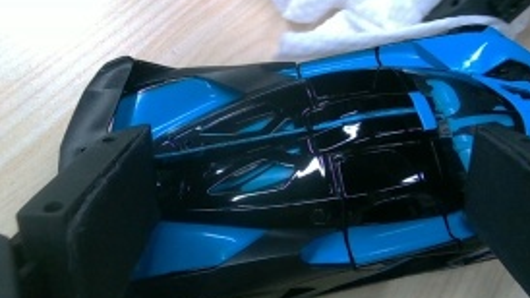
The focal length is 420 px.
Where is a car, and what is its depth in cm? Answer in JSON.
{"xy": [312, 151], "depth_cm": 9.8}
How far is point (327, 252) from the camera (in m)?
0.09
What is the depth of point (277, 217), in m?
0.09
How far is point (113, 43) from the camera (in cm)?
16.2
